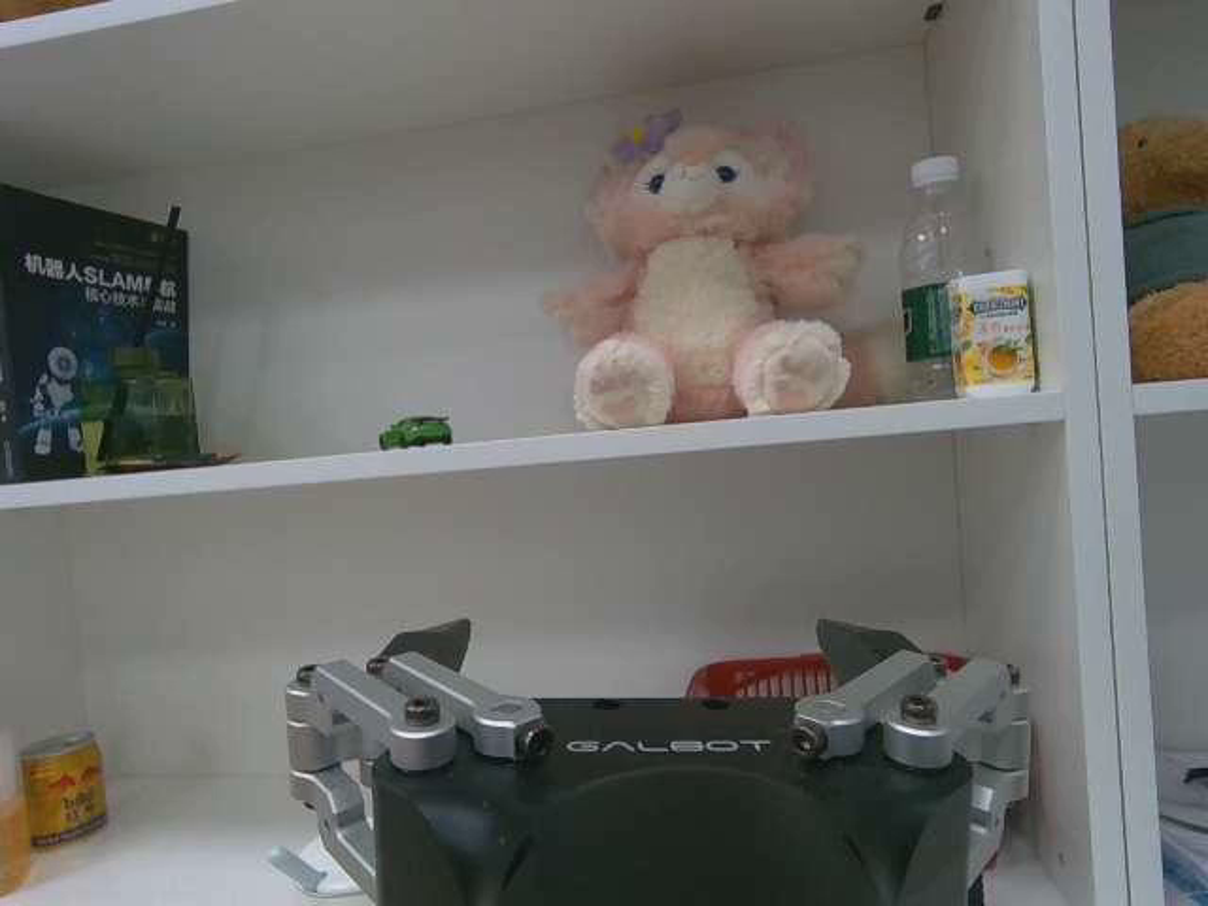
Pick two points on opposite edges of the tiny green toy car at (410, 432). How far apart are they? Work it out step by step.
Real span ~ 5.7 cm
Opposite edges: (381, 435), (450, 429)
Span in pixels = sqrt((450 - 381)**2 + (435 - 429)**2) = 69 px
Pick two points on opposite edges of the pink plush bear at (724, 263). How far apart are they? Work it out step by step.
Real span ~ 20.5 cm
Opposite edges: (600, 275), (860, 252)
Span in pixels = sqrt((860 - 600)**2 + (275 - 252)**2) = 261 px
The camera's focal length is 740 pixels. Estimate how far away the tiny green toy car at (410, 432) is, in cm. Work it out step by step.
Distance from the camera = focal length * real span / span in pixels = 740 * 5.7 / 69 = 61.1 cm
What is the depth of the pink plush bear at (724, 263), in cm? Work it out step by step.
Distance from the camera = focal length * real span / span in pixels = 740 * 20.5 / 261 = 58.1 cm
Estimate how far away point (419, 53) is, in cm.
60.6
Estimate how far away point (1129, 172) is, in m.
0.557
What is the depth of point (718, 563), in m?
0.716
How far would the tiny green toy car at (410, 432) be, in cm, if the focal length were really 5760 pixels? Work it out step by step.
Distance from the camera = focal length * real span / span in pixels = 5760 * 5.7 / 69 = 475.8 cm
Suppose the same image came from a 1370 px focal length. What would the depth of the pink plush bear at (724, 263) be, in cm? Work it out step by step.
Distance from the camera = focal length * real span / span in pixels = 1370 * 20.5 / 261 = 107.6 cm
